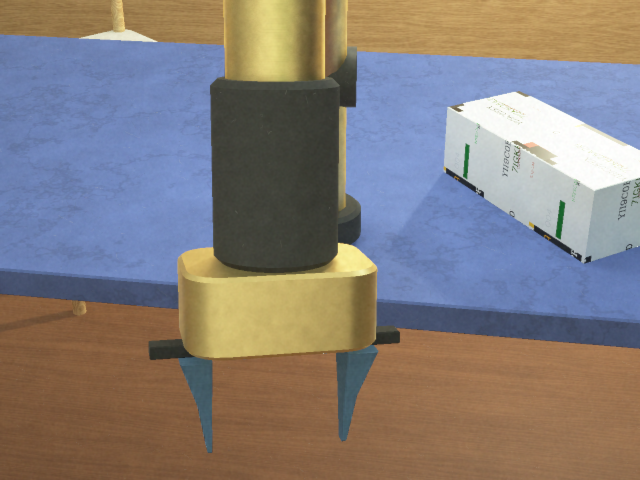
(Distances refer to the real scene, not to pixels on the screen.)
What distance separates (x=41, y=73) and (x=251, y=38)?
42.85 inches

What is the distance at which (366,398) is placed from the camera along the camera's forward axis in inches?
74.92

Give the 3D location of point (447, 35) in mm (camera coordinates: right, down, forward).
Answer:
(443, -711, 3456)

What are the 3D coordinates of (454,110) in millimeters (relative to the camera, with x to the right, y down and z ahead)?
(146, -140, 1078)

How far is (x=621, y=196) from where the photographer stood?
0.930 meters

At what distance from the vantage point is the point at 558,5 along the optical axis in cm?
337.7

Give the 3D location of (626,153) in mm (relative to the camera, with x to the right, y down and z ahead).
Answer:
(301, -85, 977)

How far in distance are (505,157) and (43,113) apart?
61.4cm

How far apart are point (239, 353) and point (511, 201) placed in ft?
2.150

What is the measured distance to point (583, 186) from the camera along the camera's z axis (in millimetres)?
920

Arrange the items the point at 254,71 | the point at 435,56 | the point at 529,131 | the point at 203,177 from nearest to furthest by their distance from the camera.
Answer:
the point at 254,71 → the point at 529,131 → the point at 203,177 → the point at 435,56

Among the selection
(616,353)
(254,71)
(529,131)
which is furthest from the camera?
(616,353)

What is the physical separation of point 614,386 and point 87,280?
1296 mm

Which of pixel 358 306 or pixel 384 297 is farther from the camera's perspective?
pixel 384 297

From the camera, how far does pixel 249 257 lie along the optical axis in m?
0.417

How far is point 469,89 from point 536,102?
264 millimetres

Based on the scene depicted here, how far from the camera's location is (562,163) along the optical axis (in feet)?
3.142

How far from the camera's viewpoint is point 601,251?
0.951 meters

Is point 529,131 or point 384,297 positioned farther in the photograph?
point 529,131

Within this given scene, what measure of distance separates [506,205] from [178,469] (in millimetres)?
935

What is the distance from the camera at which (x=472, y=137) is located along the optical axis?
1059mm

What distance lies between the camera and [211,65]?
144.2cm

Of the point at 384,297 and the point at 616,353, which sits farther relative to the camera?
the point at 616,353
